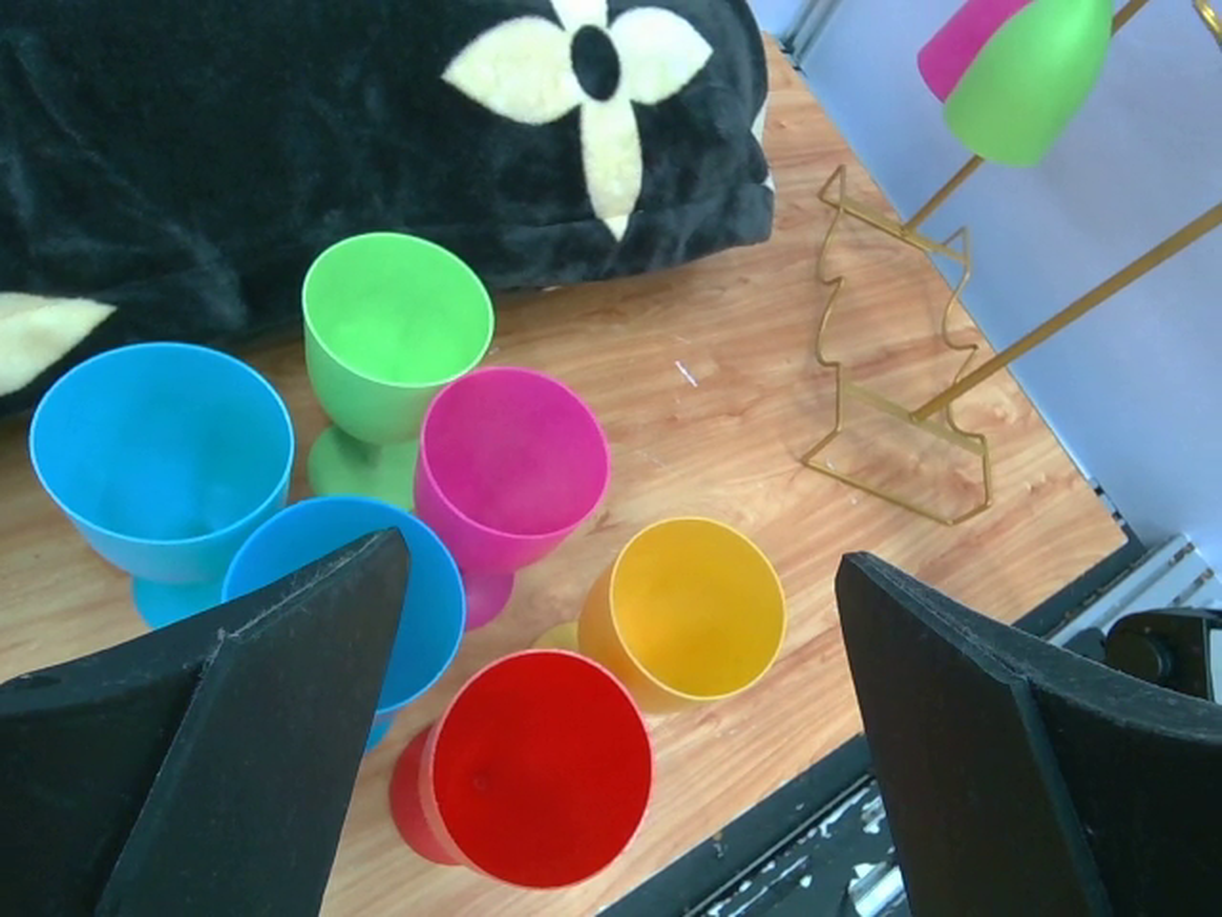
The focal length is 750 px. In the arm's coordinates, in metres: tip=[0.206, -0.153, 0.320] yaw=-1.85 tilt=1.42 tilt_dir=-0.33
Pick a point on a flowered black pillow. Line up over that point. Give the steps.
Flowered black pillow: at (197, 144)
Going straight down, the gripper lands at: (456, 732)
Gap right in the image ≈ -0.154 m
Gap up in the image ≈ 0.215 m
Image right, in the arm's axes = (cos(yaw), sin(yaw)) = (cos(-1.85), sin(-1.85)) = (-0.276, -0.961)
Image up, in the arm's axes = (-sin(yaw), cos(yaw)) = (0.961, -0.276)
Move = gap right · image right + gap up · image up = -0.154 · (-0.276, -0.961) + 0.215 · (0.961, -0.276) = (0.249, 0.089) m
New position = tip + move = (0.206, -0.153) + (0.249, 0.089) = (0.455, -0.064) m
Distance to move = √(0.249² + 0.089²) = 0.264 m
Lined up to begin with (within 0.02 m)? 0.264 ≥ 0.02, so no
